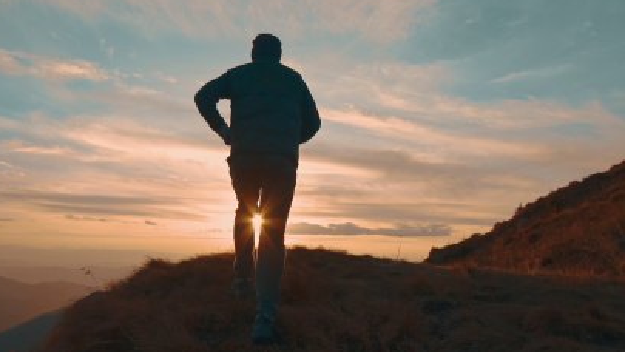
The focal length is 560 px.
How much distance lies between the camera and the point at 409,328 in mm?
5872

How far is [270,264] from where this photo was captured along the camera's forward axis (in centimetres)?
545

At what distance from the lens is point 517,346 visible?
570cm

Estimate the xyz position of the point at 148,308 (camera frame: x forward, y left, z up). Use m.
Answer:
(6.94, 2.05, -1.64)

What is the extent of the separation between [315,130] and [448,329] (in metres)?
2.58

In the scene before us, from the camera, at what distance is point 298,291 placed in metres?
7.20

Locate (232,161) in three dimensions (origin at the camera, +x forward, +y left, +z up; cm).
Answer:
(569, 82, 15)

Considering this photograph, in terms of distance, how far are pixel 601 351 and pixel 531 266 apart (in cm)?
1222

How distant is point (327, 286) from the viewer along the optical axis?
774cm

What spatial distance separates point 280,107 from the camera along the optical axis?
5.68 metres

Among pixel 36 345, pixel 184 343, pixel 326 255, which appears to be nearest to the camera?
pixel 184 343

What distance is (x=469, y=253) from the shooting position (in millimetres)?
22721

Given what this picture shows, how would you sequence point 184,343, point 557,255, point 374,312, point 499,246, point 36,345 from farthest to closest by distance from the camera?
1. point 499,246
2. point 557,255
3. point 36,345
4. point 374,312
5. point 184,343

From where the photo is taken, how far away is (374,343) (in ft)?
17.7

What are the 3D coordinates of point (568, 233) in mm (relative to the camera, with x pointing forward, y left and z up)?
(19009, -8182, -1847)

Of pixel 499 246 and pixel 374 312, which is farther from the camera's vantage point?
pixel 499 246

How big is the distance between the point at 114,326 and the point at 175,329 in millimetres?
1098

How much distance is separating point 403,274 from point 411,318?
3.57 meters

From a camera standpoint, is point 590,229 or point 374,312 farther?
point 590,229

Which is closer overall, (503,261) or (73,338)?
(73,338)

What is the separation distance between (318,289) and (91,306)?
3247 mm

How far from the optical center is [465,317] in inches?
262

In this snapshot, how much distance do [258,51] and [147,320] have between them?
3367 millimetres
